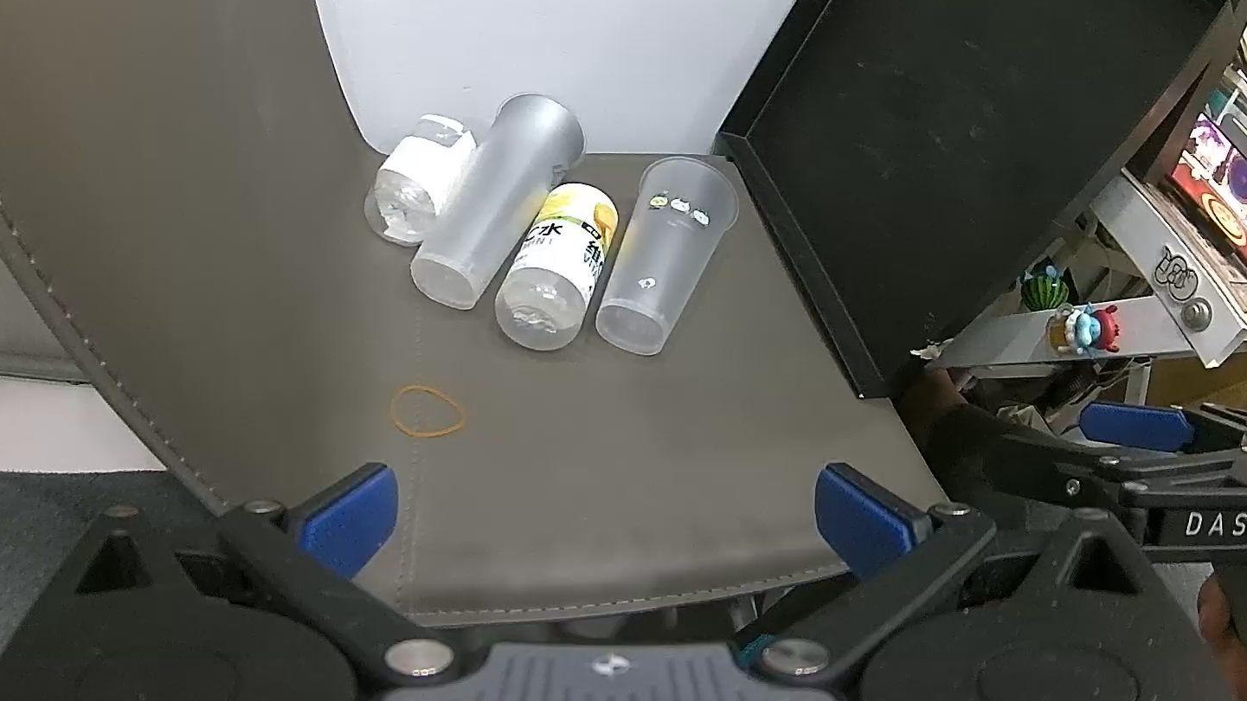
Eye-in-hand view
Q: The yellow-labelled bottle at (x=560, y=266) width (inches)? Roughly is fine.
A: 2 inches or so.
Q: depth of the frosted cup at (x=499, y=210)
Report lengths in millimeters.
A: The depth is 466 millimeters.
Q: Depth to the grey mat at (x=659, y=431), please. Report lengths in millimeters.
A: Its depth is about 431 millimeters.
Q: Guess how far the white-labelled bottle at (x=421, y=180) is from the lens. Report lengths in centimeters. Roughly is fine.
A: I'd say 46 centimeters.
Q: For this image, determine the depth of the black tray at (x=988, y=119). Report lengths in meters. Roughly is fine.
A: 0.41 meters from the camera.
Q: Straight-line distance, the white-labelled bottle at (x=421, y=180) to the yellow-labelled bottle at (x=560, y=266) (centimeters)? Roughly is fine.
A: Roughly 13 centimeters.
